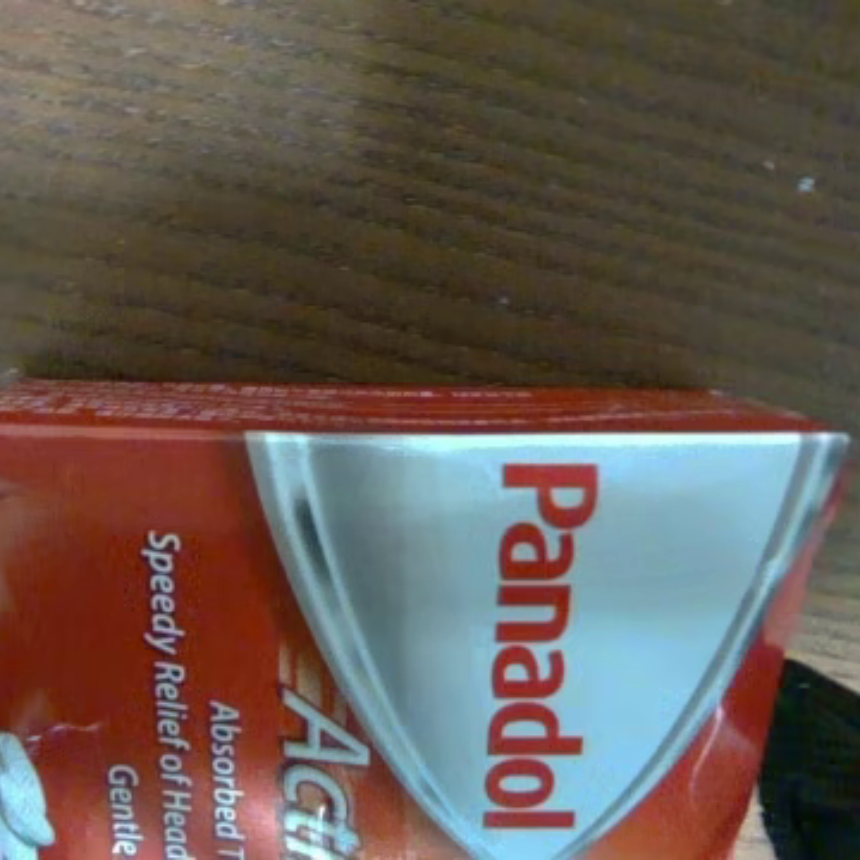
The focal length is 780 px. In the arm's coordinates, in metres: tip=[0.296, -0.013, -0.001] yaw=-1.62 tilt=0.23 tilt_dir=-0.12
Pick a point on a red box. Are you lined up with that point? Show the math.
Red box: at (357, 622)
Going straight down, the gripper lands at: (352, 706)
Gap right in the picture ≈ 0.000 m
Gap up in the picture ≈ 0.021 m
Picture right, in the arm's axes = (cos(yaw), sin(yaw)) = (cos(-1.62), sin(-1.62)) = (-0.049, -0.999)
Picture up, in the arm's axes = (-sin(yaw), cos(yaw)) = (0.999, -0.049)
Move = gap right × picture right + gap up × picture up = 0.000 × (-0.049, -0.999) + 0.021 × (0.999, -0.049) = (0.021, -0.001) m
Goal = tip + move = (0.296, -0.013) + (0.021, -0.001) = (0.317, -0.014) m
Length of the move = √(0.021² + (-0.001)²) = 0.021 m
Lined up (within 0.02 m)? 0.021 ≥ 0.02, so no
